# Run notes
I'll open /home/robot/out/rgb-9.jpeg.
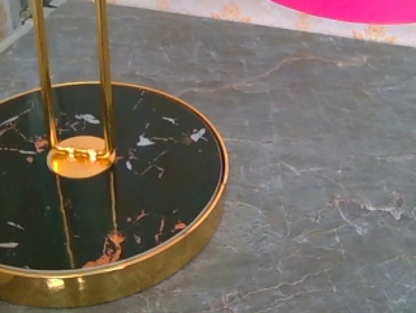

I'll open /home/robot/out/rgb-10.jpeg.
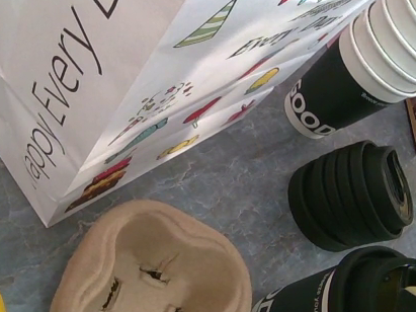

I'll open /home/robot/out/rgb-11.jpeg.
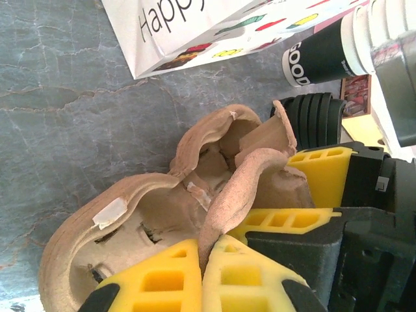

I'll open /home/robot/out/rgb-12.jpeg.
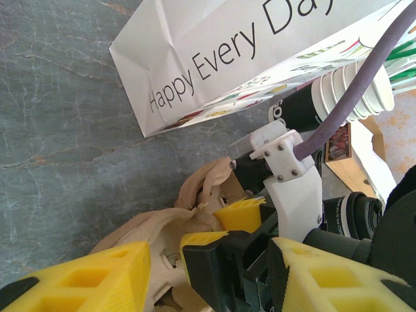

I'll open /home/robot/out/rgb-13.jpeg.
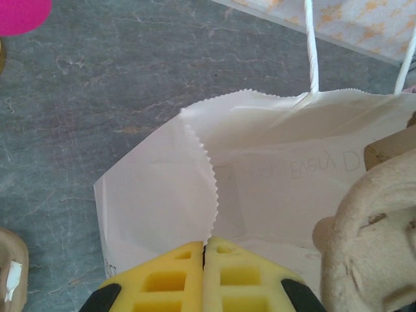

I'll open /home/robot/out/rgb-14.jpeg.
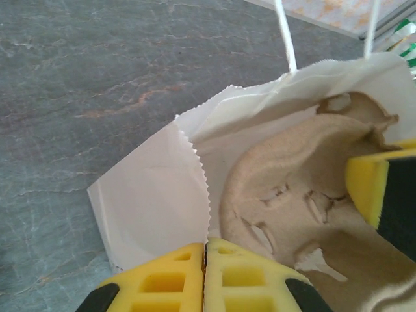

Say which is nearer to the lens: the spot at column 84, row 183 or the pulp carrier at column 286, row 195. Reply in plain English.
The pulp carrier at column 286, row 195, by the look of it.
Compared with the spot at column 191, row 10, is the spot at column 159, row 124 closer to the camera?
yep
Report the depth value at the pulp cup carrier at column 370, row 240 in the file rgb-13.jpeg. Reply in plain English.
4.5 inches, roughly.
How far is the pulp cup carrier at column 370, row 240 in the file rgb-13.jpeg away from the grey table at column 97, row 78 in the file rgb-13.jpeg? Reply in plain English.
Somewhere around 15.4 inches.
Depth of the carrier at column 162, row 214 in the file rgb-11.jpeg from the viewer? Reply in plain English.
Around 7.1 inches.
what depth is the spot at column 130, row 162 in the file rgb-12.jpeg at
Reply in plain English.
11.1 inches.
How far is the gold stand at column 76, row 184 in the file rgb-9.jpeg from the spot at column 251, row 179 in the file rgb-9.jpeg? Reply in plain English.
Somewhere around 3.9 inches.
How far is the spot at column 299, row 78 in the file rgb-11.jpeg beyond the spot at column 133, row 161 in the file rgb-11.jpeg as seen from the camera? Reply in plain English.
My estimate is 6.6 inches.
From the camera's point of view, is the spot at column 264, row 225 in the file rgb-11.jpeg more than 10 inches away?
nope
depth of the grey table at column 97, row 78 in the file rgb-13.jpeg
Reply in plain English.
The depth is 15.1 inches.
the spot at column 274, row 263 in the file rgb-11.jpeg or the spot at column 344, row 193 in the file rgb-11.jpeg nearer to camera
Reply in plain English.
Looks like the spot at column 274, row 263 in the file rgb-11.jpeg.
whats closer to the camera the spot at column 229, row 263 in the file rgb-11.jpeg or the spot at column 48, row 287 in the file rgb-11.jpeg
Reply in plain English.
The closer one is the spot at column 229, row 263 in the file rgb-11.jpeg.
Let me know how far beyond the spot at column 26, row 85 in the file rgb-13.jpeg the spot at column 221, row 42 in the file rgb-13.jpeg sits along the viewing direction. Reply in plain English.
6.0 inches.
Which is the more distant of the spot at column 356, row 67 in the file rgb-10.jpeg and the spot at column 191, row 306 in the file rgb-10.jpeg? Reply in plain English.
That's the spot at column 356, row 67 in the file rgb-10.jpeg.
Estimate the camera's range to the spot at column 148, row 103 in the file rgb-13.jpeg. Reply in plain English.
The depth is 15.8 inches.
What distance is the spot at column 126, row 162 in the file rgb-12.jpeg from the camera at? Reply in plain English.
About 10.9 inches from the camera.
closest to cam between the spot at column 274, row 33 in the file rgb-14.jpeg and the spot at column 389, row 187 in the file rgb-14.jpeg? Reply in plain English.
The spot at column 389, row 187 in the file rgb-14.jpeg, it seems.
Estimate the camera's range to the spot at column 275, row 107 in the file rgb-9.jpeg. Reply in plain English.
Roughly 14.0 inches.
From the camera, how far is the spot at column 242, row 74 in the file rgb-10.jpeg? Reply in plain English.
I'd estimate 8.9 inches.
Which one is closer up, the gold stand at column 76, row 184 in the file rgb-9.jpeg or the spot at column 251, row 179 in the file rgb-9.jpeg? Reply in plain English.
The gold stand at column 76, row 184 in the file rgb-9.jpeg is nearer the lens.
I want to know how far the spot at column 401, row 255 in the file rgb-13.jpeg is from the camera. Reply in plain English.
Its depth is about 4.7 inches.
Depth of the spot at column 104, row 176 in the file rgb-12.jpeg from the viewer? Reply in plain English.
10.2 inches from the camera.
